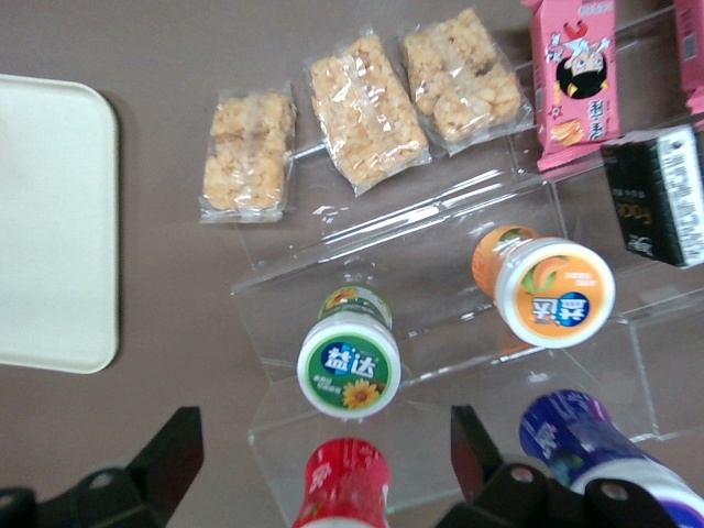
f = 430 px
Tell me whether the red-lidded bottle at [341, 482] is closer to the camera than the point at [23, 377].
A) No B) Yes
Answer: B
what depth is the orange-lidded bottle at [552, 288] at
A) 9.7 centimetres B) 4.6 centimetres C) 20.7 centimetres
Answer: C
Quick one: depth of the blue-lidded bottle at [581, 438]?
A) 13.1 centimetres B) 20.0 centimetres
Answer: B
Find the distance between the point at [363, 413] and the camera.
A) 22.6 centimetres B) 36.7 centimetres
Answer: A
